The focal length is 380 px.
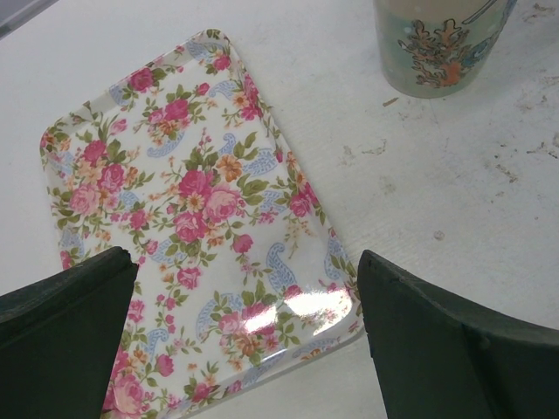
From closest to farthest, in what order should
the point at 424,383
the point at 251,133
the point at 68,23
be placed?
the point at 424,383 → the point at 251,133 → the point at 68,23

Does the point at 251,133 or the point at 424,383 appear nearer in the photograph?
the point at 424,383

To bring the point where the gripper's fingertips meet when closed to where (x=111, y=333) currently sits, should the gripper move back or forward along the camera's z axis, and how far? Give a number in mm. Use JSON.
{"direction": "back", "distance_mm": 25}

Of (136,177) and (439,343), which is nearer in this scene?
(439,343)

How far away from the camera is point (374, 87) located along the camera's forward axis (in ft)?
0.998

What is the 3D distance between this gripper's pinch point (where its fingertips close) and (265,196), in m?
0.151

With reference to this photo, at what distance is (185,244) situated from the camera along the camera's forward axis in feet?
0.984

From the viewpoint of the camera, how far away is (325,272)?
10.52 inches

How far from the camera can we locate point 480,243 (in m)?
0.251

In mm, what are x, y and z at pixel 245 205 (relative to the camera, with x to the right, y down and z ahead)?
(-27, -3, 298)

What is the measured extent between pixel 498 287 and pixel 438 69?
145 millimetres

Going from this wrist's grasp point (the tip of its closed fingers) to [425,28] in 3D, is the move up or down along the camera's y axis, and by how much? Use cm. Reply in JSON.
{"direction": "up", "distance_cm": 12.4}

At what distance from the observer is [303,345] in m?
0.255

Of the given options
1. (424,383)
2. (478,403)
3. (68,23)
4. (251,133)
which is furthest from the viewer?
(68,23)

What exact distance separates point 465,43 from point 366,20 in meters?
0.118

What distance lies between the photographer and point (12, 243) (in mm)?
351

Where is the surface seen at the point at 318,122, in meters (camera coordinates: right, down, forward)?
(0.031, -0.070, 0.307)

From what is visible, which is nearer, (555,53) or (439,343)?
(439,343)

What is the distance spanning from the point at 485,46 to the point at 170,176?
247 mm

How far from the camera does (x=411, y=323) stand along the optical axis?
3.83 inches

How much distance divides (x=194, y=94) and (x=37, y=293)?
284 millimetres

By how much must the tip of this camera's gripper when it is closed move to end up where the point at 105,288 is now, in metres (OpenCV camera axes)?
(-0.041, 0.007, -0.031)

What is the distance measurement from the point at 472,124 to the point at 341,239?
0.405ft

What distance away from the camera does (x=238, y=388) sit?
0.244 m

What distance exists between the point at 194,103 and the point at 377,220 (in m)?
0.193

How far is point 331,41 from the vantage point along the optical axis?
0.328 metres

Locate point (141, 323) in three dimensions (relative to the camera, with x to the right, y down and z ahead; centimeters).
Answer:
(-10.9, 8.9, 28.8)
